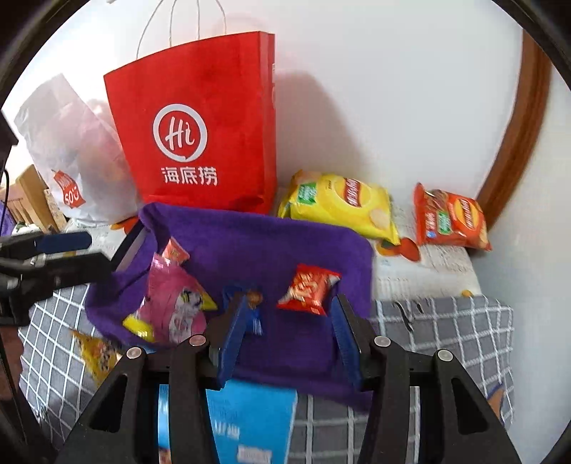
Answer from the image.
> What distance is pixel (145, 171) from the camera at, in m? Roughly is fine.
~0.27 m
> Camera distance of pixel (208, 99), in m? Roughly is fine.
~0.19 m
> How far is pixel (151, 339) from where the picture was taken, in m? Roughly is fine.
~0.18 m
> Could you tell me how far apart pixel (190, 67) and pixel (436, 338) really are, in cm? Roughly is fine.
~43 cm
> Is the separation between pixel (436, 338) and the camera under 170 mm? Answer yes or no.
no
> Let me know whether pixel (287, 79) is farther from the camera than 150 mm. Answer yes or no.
yes
